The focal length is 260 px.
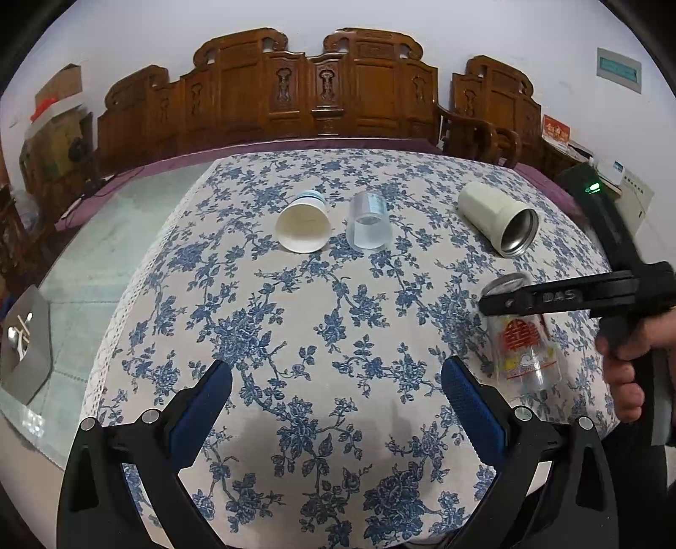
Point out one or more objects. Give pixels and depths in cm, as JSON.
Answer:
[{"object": "blue-floral tablecloth", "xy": [320, 295], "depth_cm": 29.0}]

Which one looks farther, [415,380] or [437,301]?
[437,301]

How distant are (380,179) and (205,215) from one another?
36.2 centimetres

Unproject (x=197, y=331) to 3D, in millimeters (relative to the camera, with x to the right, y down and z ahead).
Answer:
(-150, 48, 248)

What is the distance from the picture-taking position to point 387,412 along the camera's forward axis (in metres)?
0.20

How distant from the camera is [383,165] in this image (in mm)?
580

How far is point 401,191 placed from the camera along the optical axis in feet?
1.59

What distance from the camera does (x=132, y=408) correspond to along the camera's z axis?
0.18 metres

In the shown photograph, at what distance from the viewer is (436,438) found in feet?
0.59

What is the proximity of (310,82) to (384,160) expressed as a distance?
0.85m

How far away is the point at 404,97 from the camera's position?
1.07 meters

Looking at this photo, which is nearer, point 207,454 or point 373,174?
point 207,454

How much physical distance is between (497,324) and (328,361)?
0.523 feet

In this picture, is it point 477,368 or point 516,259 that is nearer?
point 477,368

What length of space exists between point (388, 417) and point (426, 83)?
1.52 metres

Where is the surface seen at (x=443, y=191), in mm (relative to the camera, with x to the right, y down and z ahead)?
(228, -205, 498)

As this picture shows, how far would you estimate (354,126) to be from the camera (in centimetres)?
115.5

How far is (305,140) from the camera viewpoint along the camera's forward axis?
3.610 ft
